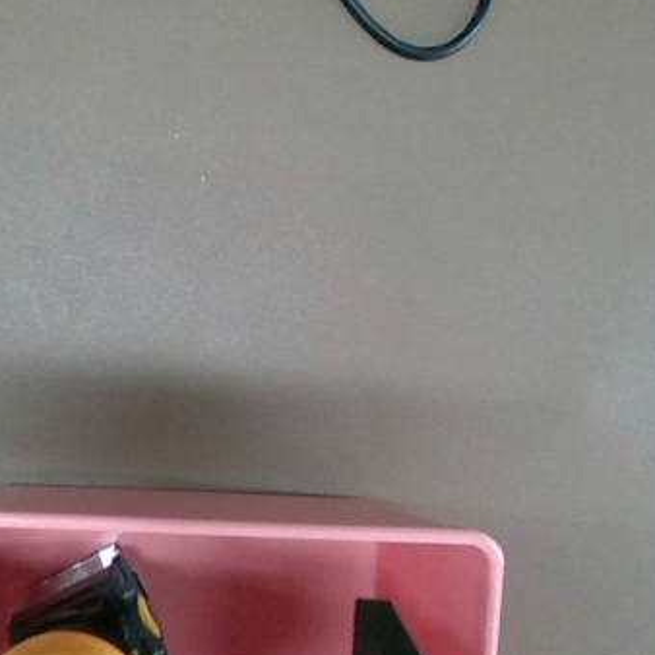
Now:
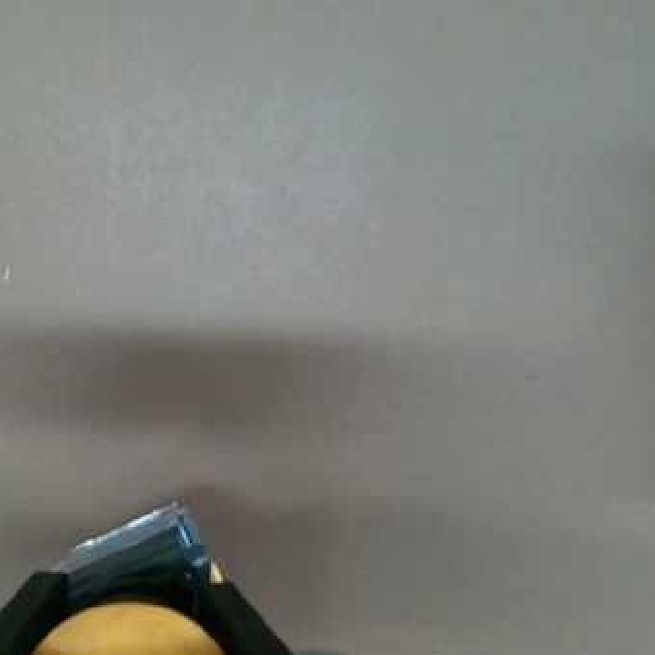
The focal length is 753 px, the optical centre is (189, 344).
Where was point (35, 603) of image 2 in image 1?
on the gripper
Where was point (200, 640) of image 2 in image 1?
moved
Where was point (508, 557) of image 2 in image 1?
out of view
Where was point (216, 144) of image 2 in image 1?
out of view
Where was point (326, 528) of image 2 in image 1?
out of view
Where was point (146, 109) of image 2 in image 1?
out of view
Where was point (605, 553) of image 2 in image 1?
out of view
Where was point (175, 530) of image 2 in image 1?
moved
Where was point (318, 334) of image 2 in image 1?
out of view
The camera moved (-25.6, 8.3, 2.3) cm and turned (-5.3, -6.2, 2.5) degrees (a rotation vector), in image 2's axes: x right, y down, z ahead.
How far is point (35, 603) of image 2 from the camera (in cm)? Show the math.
In image 1: it moves with the camera, so can't triangulate
Depth by eye ≈ 14.2 cm
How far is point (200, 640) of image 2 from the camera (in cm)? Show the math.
In image 1: it moved, so can't triangulate
Depth by eye ≈ 13.4 cm
